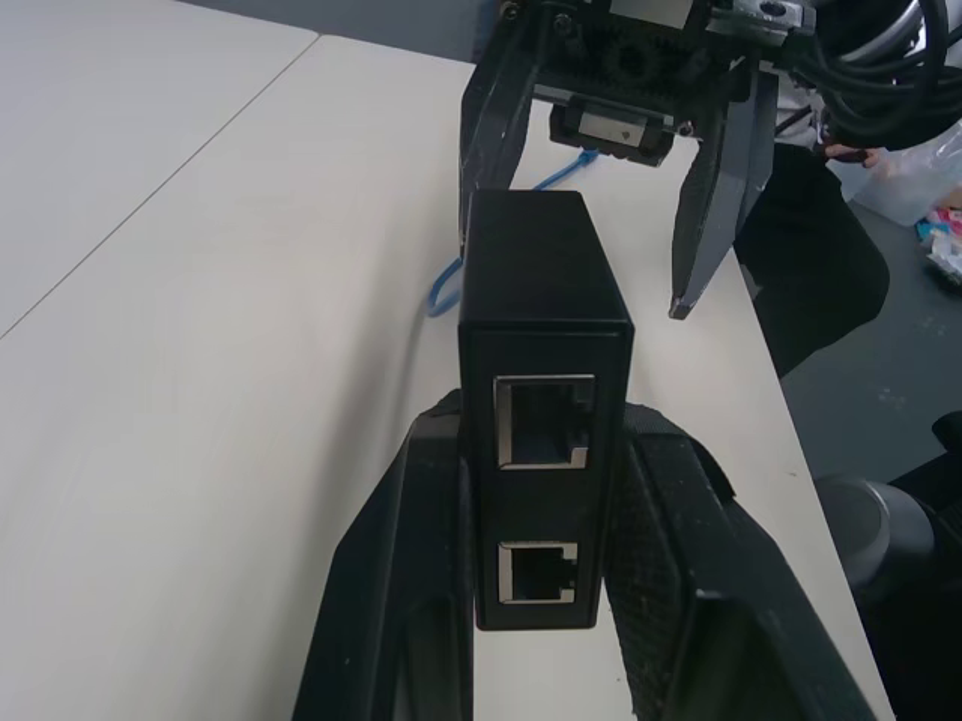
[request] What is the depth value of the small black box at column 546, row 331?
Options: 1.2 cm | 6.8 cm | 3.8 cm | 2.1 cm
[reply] 6.8 cm
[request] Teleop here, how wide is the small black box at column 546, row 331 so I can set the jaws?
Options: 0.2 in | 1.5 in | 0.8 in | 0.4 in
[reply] 0.8 in
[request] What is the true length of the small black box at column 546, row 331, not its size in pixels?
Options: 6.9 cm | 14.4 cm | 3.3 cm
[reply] 6.9 cm
